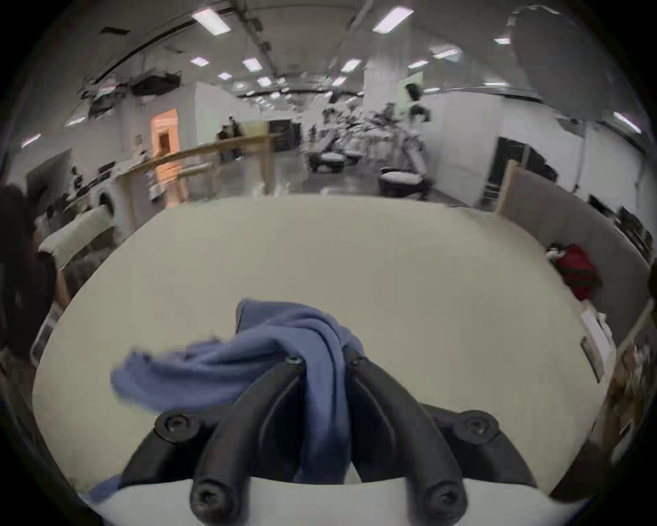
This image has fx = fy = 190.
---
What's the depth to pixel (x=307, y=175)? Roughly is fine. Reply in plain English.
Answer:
In this image, the depth of pixel (x=307, y=175) is roughly 339 cm.
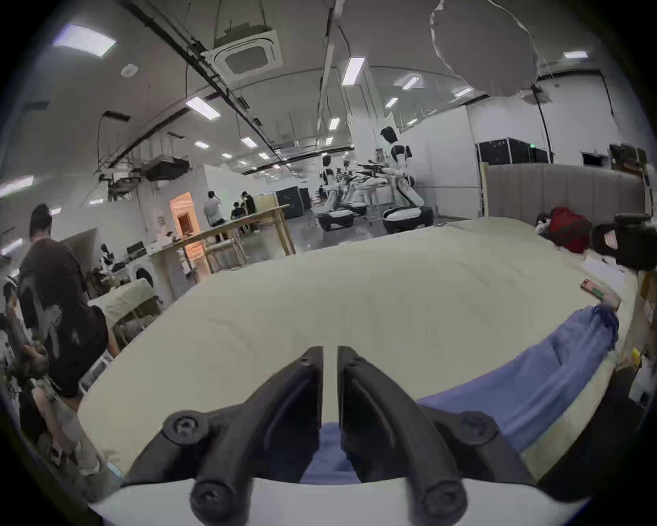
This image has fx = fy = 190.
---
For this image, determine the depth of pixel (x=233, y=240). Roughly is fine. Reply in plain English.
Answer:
The z-distance from the camera to pixel (x=233, y=240) is 286 cm.
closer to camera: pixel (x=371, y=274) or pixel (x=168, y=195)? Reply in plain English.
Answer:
For pixel (x=371, y=274) versus pixel (x=168, y=195), closer to the camera is pixel (x=371, y=274).
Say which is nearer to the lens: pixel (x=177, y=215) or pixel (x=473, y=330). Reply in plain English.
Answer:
Of pixel (x=177, y=215) and pixel (x=473, y=330), the lower depth value goes to pixel (x=473, y=330).
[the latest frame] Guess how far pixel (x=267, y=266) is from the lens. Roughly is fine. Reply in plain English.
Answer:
The distance from the camera to pixel (x=267, y=266) is 102 cm.
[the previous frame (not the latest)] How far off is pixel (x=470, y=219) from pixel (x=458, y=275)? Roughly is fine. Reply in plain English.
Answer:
The direct distance between pixel (x=458, y=275) and pixel (x=470, y=219) works out to 58 cm.
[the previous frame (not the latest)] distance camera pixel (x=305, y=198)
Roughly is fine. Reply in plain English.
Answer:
The range from the camera to pixel (x=305, y=198) is 80 cm.
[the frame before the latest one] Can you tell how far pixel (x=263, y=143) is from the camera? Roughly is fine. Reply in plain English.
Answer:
Measured from the camera, pixel (x=263, y=143) is 132 cm away.
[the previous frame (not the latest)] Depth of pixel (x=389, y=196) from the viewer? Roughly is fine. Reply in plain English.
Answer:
The camera sees pixel (x=389, y=196) at a depth of 231 cm.
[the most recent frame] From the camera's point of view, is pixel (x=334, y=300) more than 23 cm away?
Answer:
yes
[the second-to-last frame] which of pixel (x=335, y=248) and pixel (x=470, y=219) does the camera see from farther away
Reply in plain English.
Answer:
Of the two, pixel (x=335, y=248) and pixel (x=470, y=219), the farther is pixel (x=470, y=219).
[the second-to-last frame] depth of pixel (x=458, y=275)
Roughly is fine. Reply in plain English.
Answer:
From the lens, pixel (x=458, y=275) is about 41 cm away.
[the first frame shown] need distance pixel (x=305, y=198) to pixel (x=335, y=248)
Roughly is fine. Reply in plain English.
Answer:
A straight line from pixel (x=305, y=198) to pixel (x=335, y=248) would be 41 cm long.
